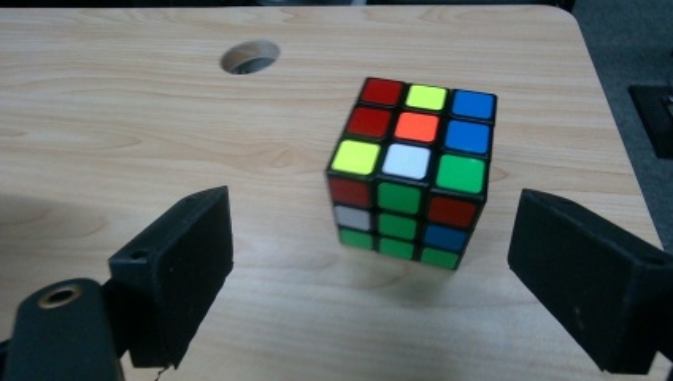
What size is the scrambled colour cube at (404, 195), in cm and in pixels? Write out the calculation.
Physical span ≈ 7.5 cm
Opposite edges: (396, 257), (420, 84)
Span in the image = √((420 − 396)² + (257 − 84)²) = 175 px
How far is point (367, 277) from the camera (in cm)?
15.6
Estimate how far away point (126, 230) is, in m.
0.186
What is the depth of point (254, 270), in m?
0.164
